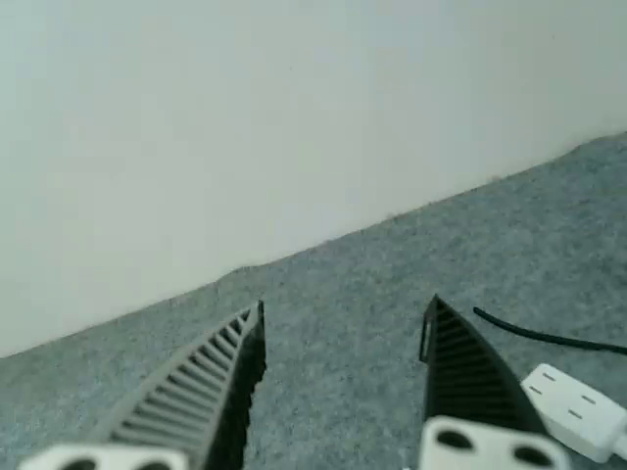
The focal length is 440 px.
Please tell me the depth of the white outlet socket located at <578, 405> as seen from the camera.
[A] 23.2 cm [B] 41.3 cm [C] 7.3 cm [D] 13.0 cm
[A] 23.2 cm
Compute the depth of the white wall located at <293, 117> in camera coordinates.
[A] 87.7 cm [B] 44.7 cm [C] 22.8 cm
[B] 44.7 cm
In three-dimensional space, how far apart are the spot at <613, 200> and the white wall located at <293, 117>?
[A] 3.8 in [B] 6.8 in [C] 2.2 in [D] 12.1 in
[D] 12.1 in
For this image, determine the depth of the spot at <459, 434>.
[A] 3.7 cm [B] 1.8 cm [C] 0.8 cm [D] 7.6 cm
[D] 7.6 cm
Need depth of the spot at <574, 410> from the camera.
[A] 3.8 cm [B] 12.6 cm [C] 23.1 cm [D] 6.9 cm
[C] 23.1 cm
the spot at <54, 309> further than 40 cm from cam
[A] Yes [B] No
[A] Yes
